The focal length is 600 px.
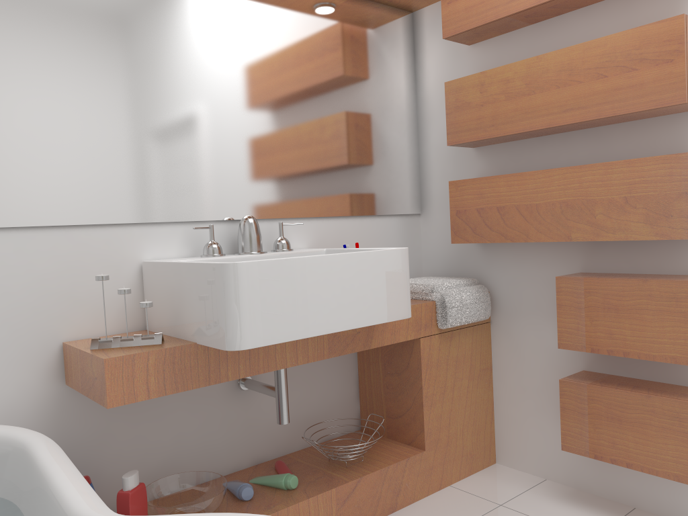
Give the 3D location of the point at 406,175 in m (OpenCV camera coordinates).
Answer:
(0.27, -0.36, 2.60)

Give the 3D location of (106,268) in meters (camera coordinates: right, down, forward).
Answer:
(-0.71, 0.03, 1.79)

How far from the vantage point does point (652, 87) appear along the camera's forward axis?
173cm

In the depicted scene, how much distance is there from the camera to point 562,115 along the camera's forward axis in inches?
76.6

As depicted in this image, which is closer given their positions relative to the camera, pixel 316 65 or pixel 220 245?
pixel 220 245

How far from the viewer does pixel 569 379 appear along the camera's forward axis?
6.62 ft

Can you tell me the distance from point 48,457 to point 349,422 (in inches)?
54.7

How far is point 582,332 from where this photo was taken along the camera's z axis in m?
1.94

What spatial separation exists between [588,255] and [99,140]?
64.8 inches

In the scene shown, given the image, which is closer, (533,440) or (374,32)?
(533,440)

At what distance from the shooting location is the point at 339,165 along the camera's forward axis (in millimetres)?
2359

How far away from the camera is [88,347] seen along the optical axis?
160cm

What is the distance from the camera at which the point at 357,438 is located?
2.34 meters

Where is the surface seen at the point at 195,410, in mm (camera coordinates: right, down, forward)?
(-492, 507, 1978)

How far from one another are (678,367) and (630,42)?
1012mm

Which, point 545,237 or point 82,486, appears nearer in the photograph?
point 82,486

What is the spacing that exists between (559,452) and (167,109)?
1.84 metres

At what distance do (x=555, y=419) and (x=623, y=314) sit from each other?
0.58 meters

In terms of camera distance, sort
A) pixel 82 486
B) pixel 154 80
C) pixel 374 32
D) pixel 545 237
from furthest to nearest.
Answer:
pixel 374 32, pixel 545 237, pixel 154 80, pixel 82 486

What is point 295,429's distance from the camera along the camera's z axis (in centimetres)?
224

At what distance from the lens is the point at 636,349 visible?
71.4 inches

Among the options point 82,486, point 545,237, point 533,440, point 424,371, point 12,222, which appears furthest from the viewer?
point 533,440

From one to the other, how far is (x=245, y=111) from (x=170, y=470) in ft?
4.02
